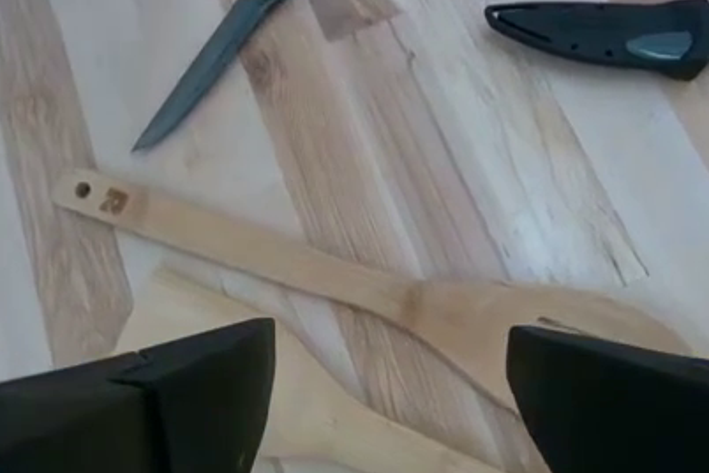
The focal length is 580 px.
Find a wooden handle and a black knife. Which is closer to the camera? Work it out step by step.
Wooden handle: pixel (117, 202), depth ≈ 28.3 cm
Black knife: pixel (669, 36), depth ≈ 25.2 cm
Comparison: 25.2 < 28.3
Closer: black knife
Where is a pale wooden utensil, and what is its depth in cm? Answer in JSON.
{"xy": [323, 427], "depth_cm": 24.6}
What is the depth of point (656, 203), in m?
0.25
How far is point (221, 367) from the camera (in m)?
0.08
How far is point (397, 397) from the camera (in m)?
0.25
